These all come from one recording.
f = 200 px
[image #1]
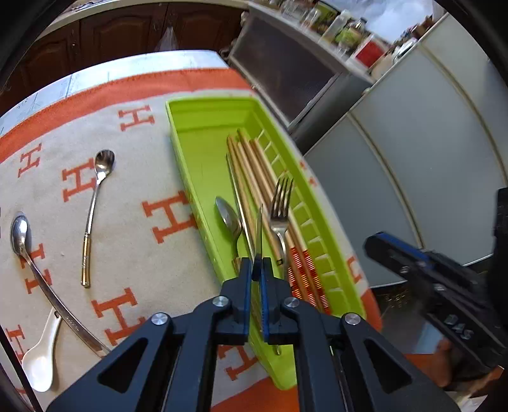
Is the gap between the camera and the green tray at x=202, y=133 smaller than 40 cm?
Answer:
yes
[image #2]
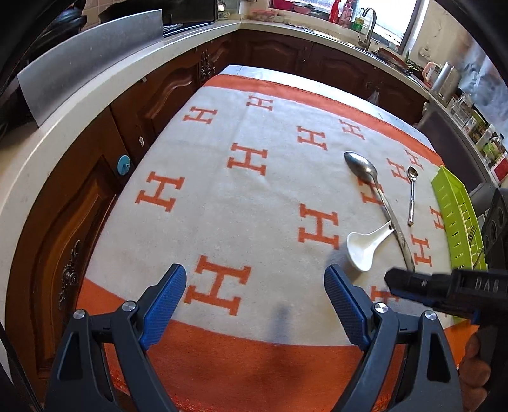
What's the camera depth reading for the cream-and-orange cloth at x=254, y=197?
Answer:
20.2 cm
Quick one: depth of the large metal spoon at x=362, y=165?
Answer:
23.8 cm
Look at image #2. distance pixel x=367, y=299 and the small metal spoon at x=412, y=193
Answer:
27.8 cm
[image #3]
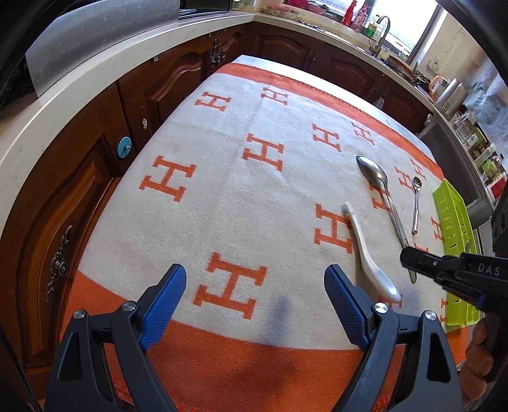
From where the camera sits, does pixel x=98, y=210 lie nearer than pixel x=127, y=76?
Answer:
no
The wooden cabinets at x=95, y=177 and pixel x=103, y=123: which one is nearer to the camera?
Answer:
pixel x=103, y=123
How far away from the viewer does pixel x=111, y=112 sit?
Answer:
19.3 cm
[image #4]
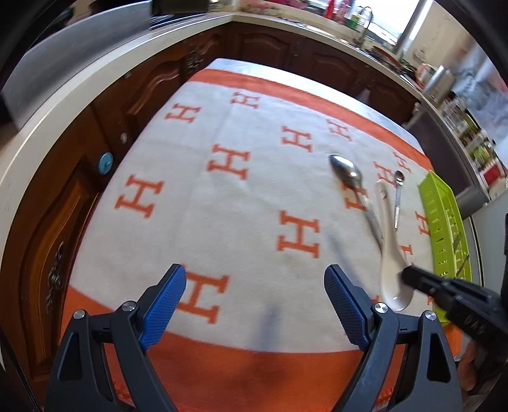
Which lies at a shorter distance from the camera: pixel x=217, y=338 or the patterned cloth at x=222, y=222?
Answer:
pixel x=217, y=338
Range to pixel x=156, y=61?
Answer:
28.2 cm
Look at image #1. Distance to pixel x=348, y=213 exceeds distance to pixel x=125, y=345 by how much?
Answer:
54.4 cm
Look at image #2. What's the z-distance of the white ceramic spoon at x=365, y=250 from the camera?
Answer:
17.6 cm
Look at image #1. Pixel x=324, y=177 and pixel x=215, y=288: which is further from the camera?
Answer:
pixel x=324, y=177
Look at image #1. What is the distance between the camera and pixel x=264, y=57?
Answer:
59.8 cm
